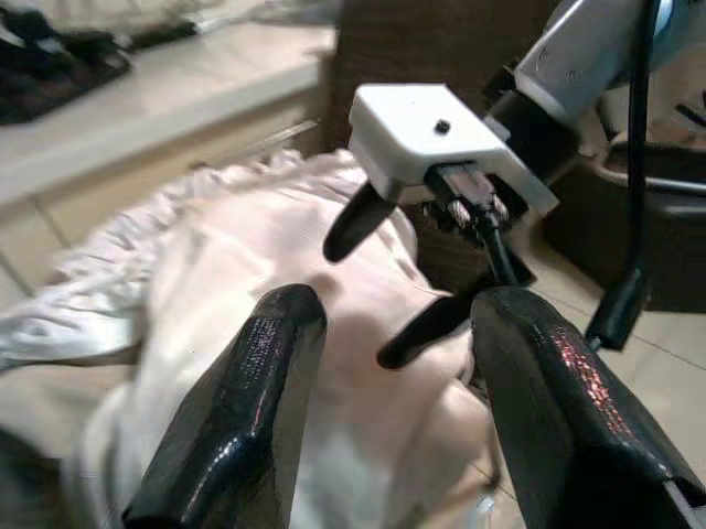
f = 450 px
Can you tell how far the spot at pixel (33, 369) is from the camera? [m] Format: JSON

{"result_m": 0.262}

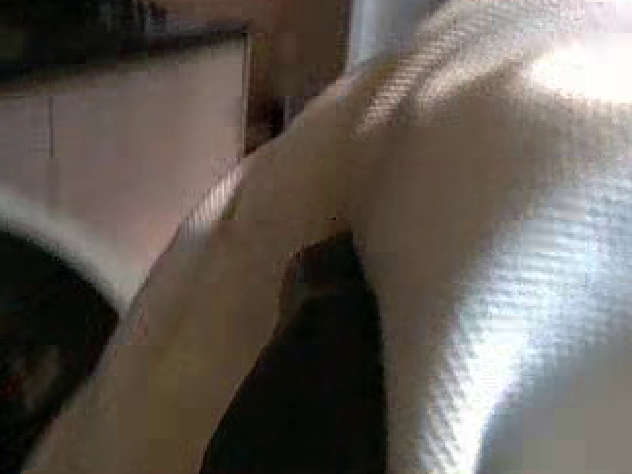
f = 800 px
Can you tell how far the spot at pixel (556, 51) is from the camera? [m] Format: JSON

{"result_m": 0.070}

